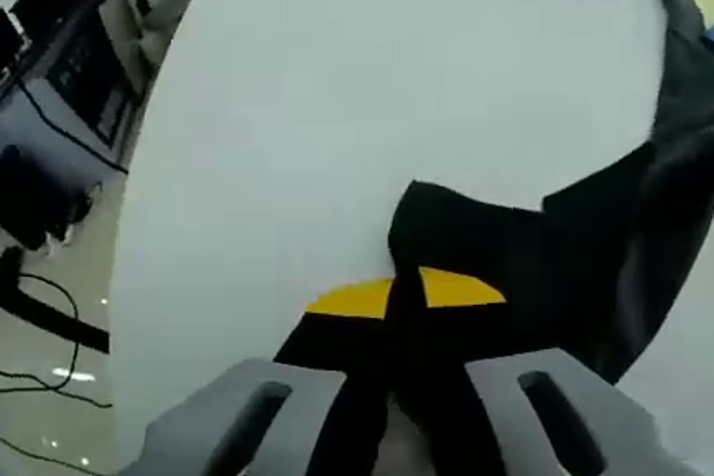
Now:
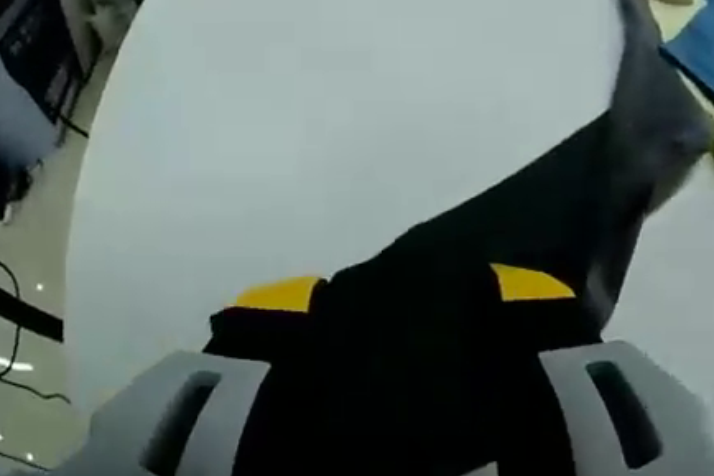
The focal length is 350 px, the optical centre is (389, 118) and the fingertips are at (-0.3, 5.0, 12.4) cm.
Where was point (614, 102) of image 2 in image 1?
[661, 104]
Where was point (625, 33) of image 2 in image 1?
[666, 22]
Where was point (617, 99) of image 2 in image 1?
[663, 100]
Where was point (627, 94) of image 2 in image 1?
[673, 93]
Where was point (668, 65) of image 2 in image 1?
[712, 54]
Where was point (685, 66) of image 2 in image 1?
out of view
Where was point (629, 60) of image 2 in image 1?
[672, 52]
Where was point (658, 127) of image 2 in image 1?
[705, 129]
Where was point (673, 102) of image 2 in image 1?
out of view
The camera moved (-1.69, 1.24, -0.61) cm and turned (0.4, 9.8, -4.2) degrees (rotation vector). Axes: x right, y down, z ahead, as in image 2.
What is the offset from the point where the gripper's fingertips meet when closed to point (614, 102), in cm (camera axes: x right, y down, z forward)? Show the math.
In image 1: (661, 104)
Lens distortion: too large to triangulate
Depth: about 17.2 cm
Right of the camera: about 13.0 cm
Down from the camera: about -0.9 cm
From the fingertips = (right, down, depth) - fingertips = (13.0, -0.9, 17.2) - (-0.3, 5.0, 12.4) = (13.3, -5.9, 4.8) cm
Would closing now pinch that exact spot? no
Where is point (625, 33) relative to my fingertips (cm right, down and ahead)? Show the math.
In image 1: (666, 22)
Lens distortion: too large to triangulate
Depth: about 22.0 cm
Right of the camera: about 18.3 cm
Down from the camera: about -6.6 cm
From the fingertips = (right, down, depth) - fingertips = (18.3, -6.6, 22.0) - (-0.3, 5.0, 12.4) = (18.6, -11.6, 9.6) cm
Would closing now pinch that exact spot? no
